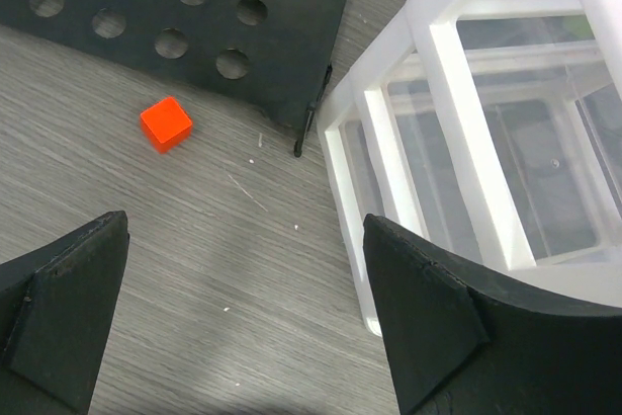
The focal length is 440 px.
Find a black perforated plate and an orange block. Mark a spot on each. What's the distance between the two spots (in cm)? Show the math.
Black perforated plate: at (208, 7), depth ≈ 32.5 cm
Orange block: at (167, 123), depth ≈ 27.9 cm
Gap across the image ≈ 9.5 cm
Depth gap = 32.5 - 27.9 = 4.6 cm
Total distance = √(gap across the image² + depth gap²) = √(9.5² + 4.6²) = 10.6 cm
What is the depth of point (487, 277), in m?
0.09
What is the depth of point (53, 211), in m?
0.27
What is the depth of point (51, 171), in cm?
28.0
